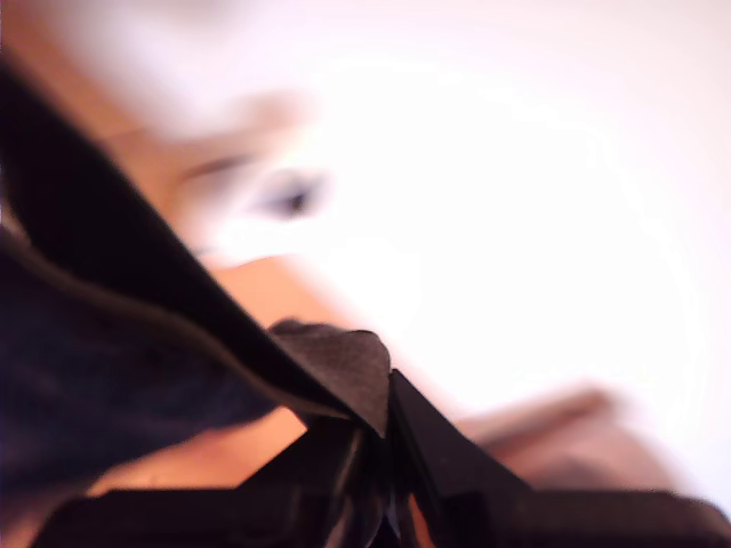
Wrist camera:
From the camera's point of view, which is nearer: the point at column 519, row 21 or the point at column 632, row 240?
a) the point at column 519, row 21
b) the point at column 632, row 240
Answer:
a
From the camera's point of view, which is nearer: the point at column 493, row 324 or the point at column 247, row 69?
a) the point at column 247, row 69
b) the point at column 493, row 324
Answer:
a
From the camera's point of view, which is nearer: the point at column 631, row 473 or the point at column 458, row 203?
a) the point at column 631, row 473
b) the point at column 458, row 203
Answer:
b
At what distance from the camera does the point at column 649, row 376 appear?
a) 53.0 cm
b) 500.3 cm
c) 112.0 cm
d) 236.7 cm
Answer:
a
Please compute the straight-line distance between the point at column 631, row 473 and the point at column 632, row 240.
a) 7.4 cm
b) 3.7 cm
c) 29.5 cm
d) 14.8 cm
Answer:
c
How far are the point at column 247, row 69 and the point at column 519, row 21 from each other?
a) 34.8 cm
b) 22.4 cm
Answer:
b
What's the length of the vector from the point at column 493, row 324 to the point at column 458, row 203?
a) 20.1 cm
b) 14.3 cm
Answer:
b
